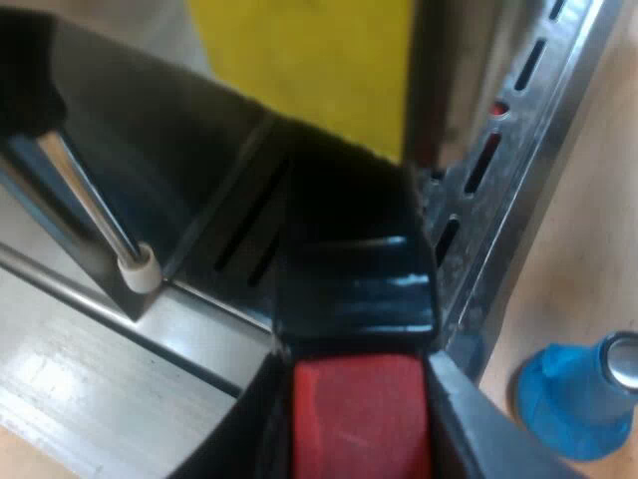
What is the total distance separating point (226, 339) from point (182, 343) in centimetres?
1.8

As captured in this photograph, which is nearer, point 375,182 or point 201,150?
point 375,182

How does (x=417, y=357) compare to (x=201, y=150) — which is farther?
(x=201, y=150)

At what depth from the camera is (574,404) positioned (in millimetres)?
247

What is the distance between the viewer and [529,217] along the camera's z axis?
0.869ft

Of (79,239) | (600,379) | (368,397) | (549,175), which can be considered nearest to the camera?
(368,397)

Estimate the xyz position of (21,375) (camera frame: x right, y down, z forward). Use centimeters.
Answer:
(-12.2, 4.8, 24.4)

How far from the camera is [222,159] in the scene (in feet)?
0.860

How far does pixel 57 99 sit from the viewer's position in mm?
144

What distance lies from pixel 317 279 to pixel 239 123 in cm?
18.3

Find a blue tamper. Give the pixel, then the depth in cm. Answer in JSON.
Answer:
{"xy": [578, 394], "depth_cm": 24.0}

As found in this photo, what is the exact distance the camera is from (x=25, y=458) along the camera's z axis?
0.920 ft

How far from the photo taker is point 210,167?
0.838ft

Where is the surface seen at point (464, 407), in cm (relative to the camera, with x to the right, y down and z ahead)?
(2.0, 2.3, 9.0)

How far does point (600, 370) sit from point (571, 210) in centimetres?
12.9

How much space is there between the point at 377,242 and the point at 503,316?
189 millimetres

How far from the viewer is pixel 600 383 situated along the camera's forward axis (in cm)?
22.1

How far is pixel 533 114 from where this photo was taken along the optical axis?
28.2 centimetres
